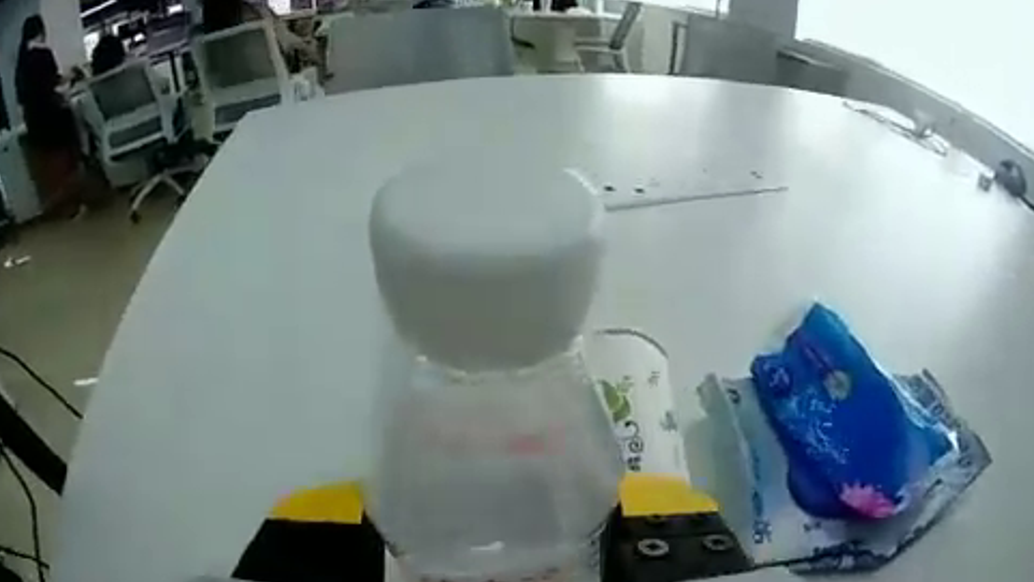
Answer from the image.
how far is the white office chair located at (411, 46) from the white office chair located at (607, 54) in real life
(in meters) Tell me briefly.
2.372 metres
